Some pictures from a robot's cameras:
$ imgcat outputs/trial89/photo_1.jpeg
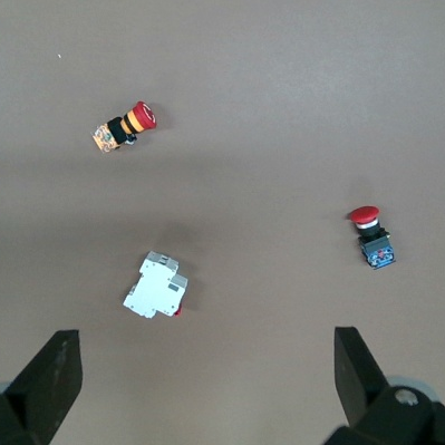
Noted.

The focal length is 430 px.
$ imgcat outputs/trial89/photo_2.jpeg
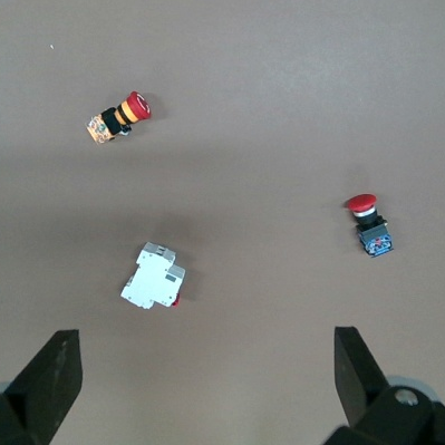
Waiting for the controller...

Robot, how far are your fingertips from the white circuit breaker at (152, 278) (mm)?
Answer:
420
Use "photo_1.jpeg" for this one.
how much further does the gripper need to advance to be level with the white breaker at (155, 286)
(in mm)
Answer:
391
